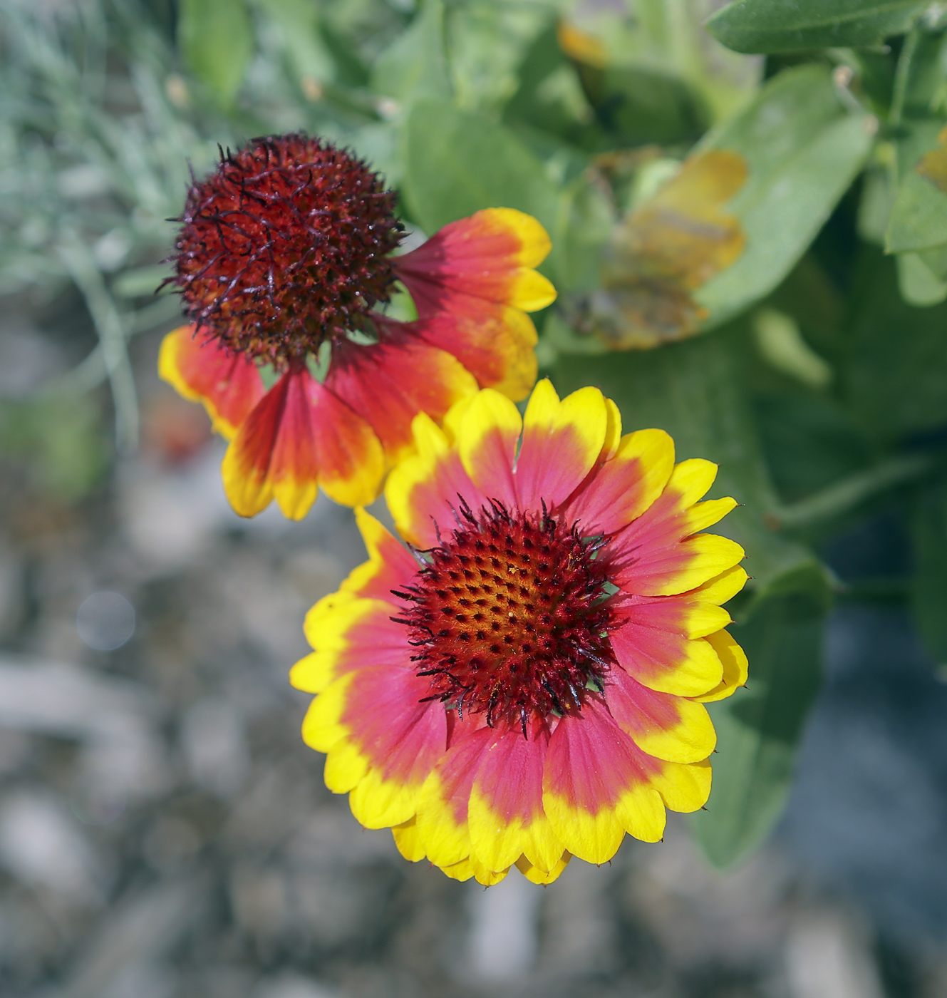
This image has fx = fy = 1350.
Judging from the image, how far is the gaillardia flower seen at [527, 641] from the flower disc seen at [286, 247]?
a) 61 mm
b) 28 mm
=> a) 61 mm
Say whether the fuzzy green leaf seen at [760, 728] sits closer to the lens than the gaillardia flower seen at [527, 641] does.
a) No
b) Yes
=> a) No
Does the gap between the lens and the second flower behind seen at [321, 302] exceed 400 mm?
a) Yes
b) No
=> b) No
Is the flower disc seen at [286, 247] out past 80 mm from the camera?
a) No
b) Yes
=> b) Yes
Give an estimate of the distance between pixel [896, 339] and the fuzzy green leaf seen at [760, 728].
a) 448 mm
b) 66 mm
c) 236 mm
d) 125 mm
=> b) 66 mm
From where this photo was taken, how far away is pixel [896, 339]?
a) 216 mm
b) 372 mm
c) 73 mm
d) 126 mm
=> a) 216 mm
